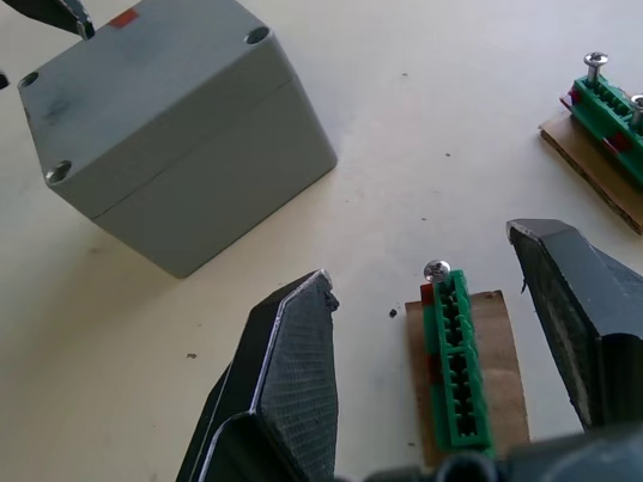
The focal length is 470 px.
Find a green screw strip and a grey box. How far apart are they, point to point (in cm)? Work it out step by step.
Green screw strip: pixel (458, 364), depth: about 11.6 cm
Grey box: pixel (167, 119), depth: about 13.5 cm
Gap across the image: about 10.5 cm
Depth gap = 13.5 - 11.6 = 1.9 cm
Total distance = sqrt(gap across the image^2 + depth gap^2) = sqrt(10.5^2 + 1.9^2) = 10.7 cm
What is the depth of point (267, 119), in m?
0.152
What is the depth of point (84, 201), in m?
0.137
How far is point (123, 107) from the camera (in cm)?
13.9
